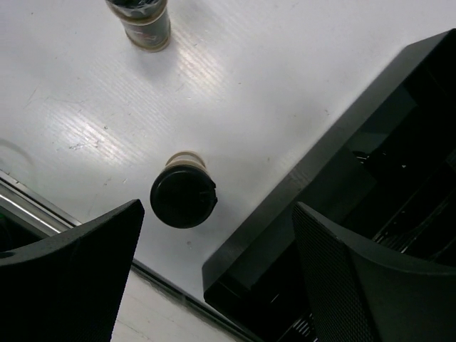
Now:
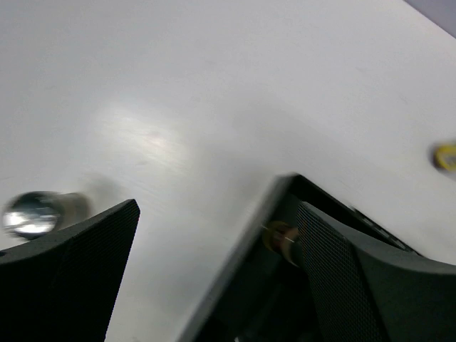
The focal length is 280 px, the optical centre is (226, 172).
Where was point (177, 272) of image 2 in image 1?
[259, 136]
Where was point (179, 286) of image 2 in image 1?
[259, 153]
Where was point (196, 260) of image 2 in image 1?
[284, 127]
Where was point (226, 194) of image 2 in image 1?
[335, 52]
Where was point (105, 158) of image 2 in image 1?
out of view
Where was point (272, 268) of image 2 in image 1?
[369, 155]
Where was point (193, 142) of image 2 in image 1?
out of view
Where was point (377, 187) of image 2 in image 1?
out of view
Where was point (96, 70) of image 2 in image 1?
out of view
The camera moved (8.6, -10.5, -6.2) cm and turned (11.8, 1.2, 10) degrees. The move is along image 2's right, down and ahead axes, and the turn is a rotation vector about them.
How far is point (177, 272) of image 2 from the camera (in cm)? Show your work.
In image 1: (259, 136)
Lens distortion: small
With the camera's turn undone = (259, 136) rotated by (-11.8, -1.2, -10) degrees = (251, 189)
Parallax in y = 189 - 272 = -83 px
Pixels from centre = 189 - 172 = 17 px
Depth = (focal length * move down - pixels from centre * move ahead) / parallax = (280 * (-10.5) - 17 * (-6.2)) / (-83) = (-2940 - (-105.4)) / (-83) = -2834.6 / (-83) = 34.2 cm
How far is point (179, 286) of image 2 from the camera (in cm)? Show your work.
In image 1: (259, 153)
Lens distortion: small
With the camera's turn undone = (259, 153) rotated by (-11.8, -1.2, -10) degrees = (254, 206)
Parallax in y = 206 - 286 = -80 px
Pixels from centre = 206 - 172 = 34 px
Depth = (focal length * move down - pixels from centre * move ahead) / parallax = (280 * (-10.5) - 34 * (-6.2)) / (-80) = (-2940 - (-210.8)) / (-80) = -2729.2 / (-80) = 34.1 cm
